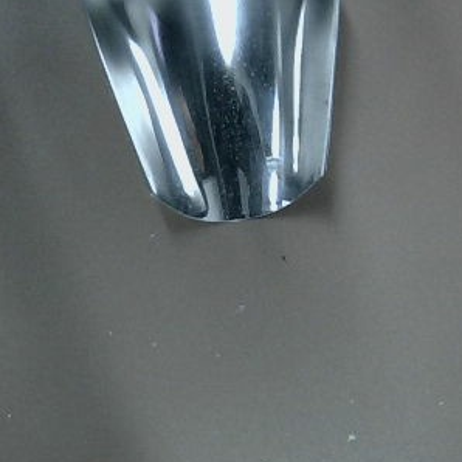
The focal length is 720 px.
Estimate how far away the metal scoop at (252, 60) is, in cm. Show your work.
True span ~ 8.8 cm
Endpoints: (101, 60), (335, 60)
Span in the image = 335 - 101 = 234 px
Depth = focal length * true span / span in the image = 720 * 8.8 / 234 = 27.1 cm
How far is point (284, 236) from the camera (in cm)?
29.9
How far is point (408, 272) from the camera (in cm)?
29.9
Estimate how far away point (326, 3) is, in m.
0.269
